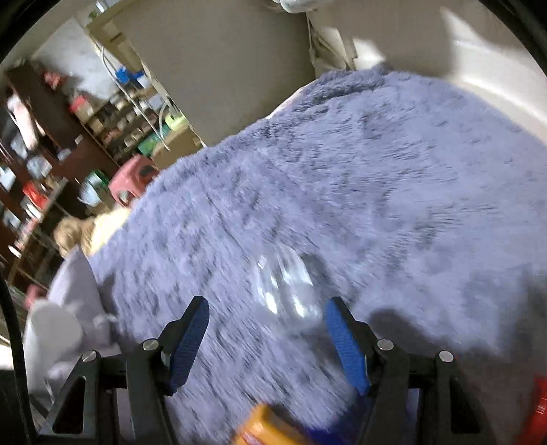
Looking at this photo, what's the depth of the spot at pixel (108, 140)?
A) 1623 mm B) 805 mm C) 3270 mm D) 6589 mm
A
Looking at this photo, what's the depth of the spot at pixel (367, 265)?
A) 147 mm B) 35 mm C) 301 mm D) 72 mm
A
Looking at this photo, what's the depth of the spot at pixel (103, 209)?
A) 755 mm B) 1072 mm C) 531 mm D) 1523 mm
D
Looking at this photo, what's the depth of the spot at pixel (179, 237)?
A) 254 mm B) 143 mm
A
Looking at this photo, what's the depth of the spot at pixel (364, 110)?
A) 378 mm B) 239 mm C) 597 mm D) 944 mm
B
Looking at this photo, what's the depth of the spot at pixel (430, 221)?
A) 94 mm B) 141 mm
B
